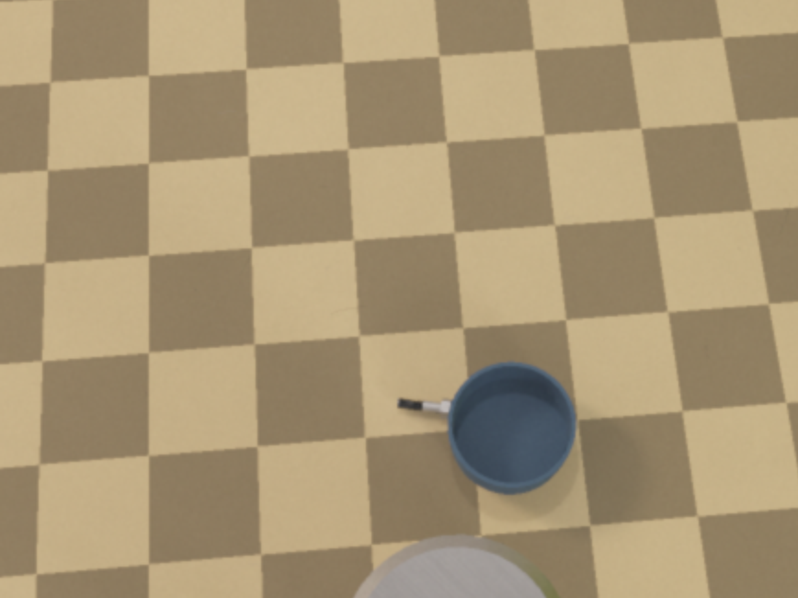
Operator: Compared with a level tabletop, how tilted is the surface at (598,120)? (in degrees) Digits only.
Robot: 0
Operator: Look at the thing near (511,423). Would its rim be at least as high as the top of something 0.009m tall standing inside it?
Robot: Yes.
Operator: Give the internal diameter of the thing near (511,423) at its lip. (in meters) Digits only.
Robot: 0.048
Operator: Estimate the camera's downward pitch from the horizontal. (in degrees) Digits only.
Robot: 69
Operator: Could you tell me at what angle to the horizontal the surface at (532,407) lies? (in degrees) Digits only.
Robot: 0
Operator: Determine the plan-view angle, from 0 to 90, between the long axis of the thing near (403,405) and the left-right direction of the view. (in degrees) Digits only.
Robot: 9
